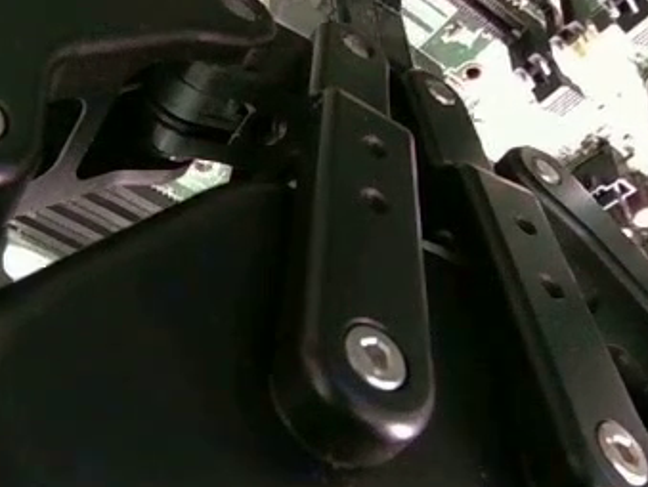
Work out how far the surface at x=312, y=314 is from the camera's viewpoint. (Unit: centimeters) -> Looks like 7.2 cm.
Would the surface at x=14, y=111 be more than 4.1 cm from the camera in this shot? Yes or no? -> yes
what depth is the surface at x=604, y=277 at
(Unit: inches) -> 4.5 in, roughly.
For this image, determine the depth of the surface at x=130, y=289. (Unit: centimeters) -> Maybe 7.2 cm.
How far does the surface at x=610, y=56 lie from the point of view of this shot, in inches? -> About 5.5 in.
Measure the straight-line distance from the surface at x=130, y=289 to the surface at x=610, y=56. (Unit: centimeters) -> Around 10.6 cm, point to point.
